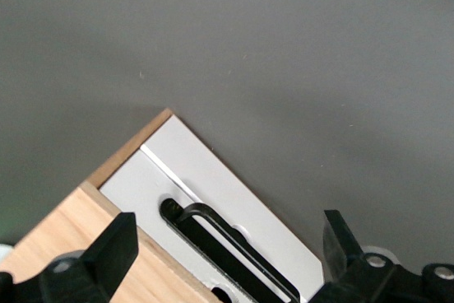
Q1. Depth reading at the handle at (224,252)?
A1. About 0.330 meters.

Q2. wrist view, how much up or down to line the jaws with the handle at (224,252)?
A2. Down 0.098 meters.

Q3. How far to the side of the end effector does the handle at (224,252) lie?
A3. Left 0.017 meters.

